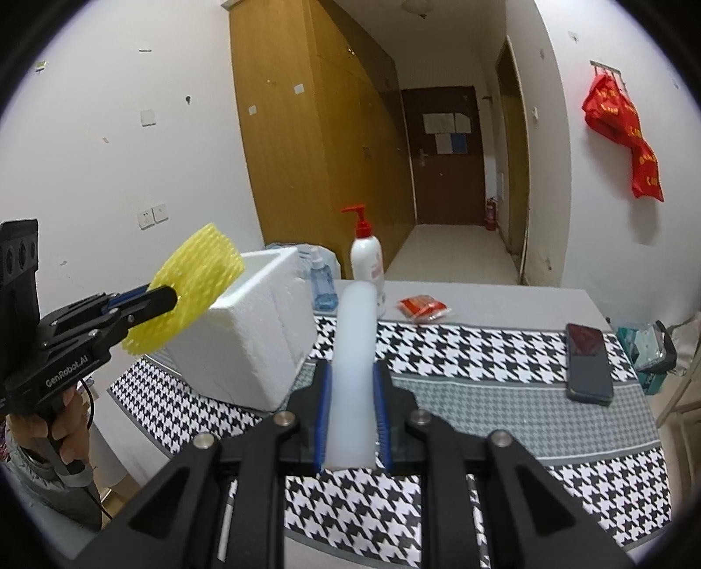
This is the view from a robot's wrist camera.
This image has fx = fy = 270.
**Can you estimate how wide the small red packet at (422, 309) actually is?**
77 millimeters

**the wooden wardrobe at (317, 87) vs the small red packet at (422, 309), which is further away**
the wooden wardrobe

